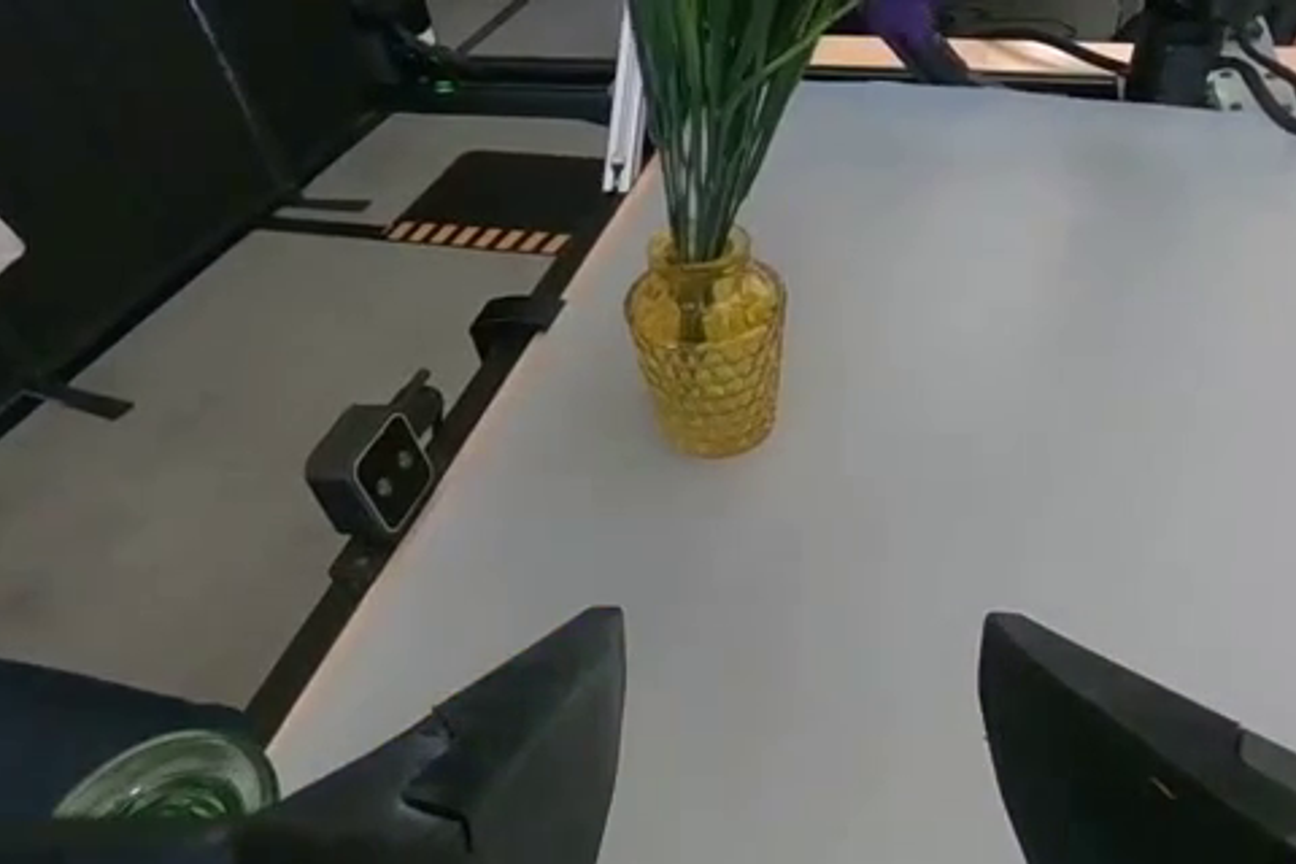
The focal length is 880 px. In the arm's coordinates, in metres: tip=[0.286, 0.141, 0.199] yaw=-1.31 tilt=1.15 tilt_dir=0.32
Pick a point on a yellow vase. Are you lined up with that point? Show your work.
Yellow vase: pixel (703, 306)
Going straight down, the gripper lands: below the image
Offset right in the image ≈ -0.037 m
Offset up in the image ≈ 0.264 m
Image right, in the arm's axes = (cos(yaw), sin(yaw)) = (cos(-1.31), sin(-1.31)) = (0.258, -0.966)
Image up, in the arm's axes = (-sin(yaw), cos(yaw)) = (0.966, 0.258)
Move = offset right * image right + offset up * image up = -0.037 * (0.258, -0.966) + 0.264 * (0.966, 0.258) = (0.245, 0.104) m
Goal = tip + move = (0.286, 0.141) + (0.245, 0.104) = (0.531, 0.245) m
Length of the move = sqrt(0.245^2 + 0.104^2) = 0.266 m
Lined up (within 0.02 m)? 0.266 >= 0.02, so no
